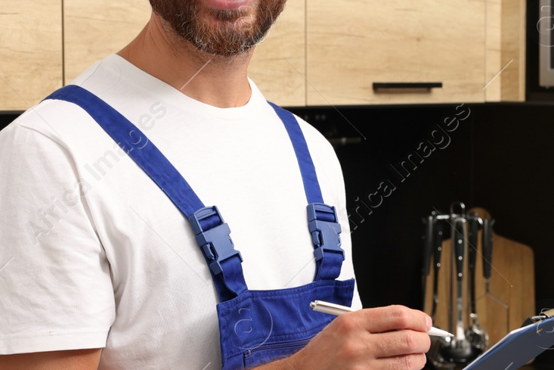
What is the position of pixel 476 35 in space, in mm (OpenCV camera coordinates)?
(396, -298, 2229)

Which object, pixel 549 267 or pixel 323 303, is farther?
pixel 549 267

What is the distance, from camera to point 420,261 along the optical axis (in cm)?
262

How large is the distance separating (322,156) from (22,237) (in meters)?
0.41

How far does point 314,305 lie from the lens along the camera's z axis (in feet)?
3.16

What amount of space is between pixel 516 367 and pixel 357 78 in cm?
108

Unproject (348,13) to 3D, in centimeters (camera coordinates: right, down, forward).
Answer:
(13, -30, 201)

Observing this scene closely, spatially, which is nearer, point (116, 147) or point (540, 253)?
point (116, 147)

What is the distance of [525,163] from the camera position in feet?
8.63

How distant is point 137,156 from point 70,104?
0.25 feet

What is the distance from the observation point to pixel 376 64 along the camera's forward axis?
81.2 inches

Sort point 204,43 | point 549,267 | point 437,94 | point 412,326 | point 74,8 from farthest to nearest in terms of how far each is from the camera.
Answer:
point 549,267
point 437,94
point 74,8
point 204,43
point 412,326

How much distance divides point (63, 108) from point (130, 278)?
17 centimetres

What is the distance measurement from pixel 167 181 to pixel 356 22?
104 centimetres

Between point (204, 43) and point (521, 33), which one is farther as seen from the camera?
point (521, 33)

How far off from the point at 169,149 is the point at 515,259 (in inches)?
65.3

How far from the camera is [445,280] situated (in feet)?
8.08

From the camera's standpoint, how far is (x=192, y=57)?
3.73ft

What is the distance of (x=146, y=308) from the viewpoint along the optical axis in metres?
1.03

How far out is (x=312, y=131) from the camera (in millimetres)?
1312

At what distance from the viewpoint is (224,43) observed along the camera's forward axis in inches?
43.7

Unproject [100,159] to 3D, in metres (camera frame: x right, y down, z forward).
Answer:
(-0.15, -0.02, 1.01)

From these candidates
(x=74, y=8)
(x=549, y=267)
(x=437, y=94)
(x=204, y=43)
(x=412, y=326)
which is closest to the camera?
(x=412, y=326)
